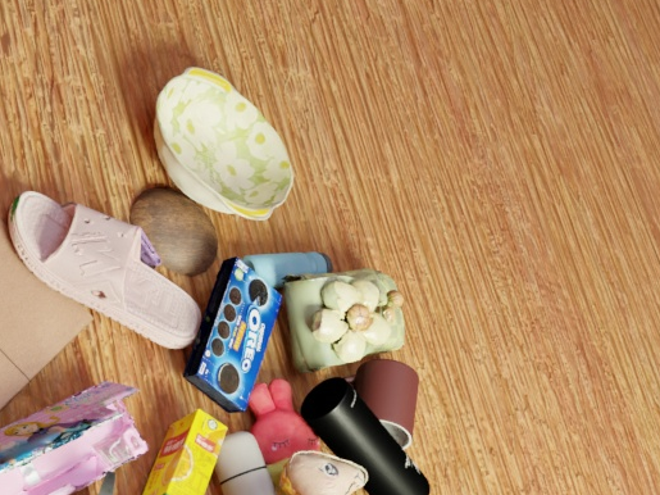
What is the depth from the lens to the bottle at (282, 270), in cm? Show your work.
Opposite edges: (251, 268), (331, 263)
True size across the view ≈ 9.3 cm
Size in the image = √((331 - 251)² + (268 - 263)²) = 80 px
Focal length ≈ 1180 px
Distance = focal length × true size / size in the image = 1180 × 9.3 / 80 = 137.2 cm
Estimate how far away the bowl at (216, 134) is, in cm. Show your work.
Opposite edges: (162, 88), (280, 206)
True size across the view ≈ 19.2 cm
Size in the image = √((280 - 162)² + (206 - 88)²) = 167 px
Distance = focal length × true size / size in the image = 1180 × 19.2 / 167 = 135.7 cm
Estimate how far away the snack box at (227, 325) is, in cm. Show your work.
Opposite edges: (255, 269), (210, 399)
True size across the view ≈ 14.8 cm
Size in the image = √((255 - 210)² + (399 - 269)²) = 138 px
Distance = focal length × true size / size in the image = 1180 × 14.8 / 138 = 126.6 cm
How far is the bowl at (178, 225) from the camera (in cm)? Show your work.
Opposite edges: (147, 188), (208, 271)
True size across the view ≈ 11.5 cm
Size in the image = √((208 - 147)² + (271 - 188)²) = 103 px
Distance = focal length × true size / size in the image = 1180 × 11.5 / 103 = 131.7 cm
